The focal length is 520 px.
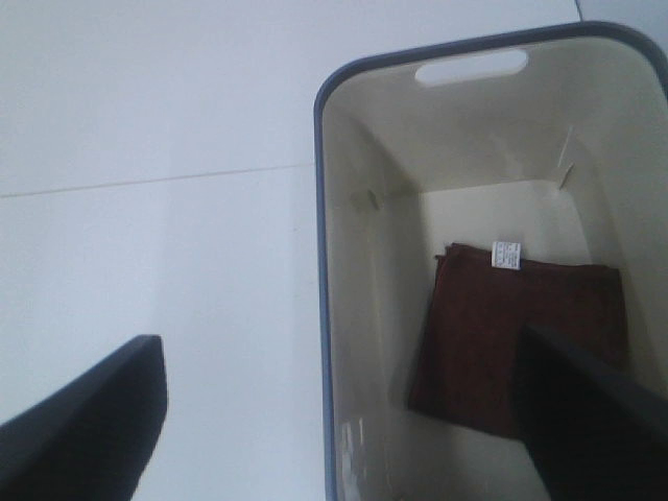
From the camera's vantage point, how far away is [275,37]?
2.345 ft

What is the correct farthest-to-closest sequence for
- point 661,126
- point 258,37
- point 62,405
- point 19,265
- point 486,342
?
point 258,37
point 19,265
point 486,342
point 661,126
point 62,405

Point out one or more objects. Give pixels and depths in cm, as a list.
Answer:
- folded dark red towel (501, 334): 49.4 cm

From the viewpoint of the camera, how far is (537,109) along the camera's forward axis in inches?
18.29

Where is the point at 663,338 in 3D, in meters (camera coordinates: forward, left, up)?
(0.405, -0.253, -0.082)

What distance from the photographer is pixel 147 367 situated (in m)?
0.11

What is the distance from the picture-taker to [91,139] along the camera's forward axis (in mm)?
703

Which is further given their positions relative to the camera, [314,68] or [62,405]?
[314,68]

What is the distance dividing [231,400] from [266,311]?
95 mm

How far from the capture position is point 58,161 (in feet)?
2.29

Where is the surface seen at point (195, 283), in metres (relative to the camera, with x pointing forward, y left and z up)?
(0.587, 0.155, -0.057)

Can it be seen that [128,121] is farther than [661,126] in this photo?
Yes

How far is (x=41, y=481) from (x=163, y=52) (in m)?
0.76

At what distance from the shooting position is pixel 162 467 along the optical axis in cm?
51.4

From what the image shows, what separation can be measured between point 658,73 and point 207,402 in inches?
18.85

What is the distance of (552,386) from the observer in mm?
101

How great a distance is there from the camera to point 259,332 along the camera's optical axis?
54.9cm

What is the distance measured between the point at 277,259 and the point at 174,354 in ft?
0.48
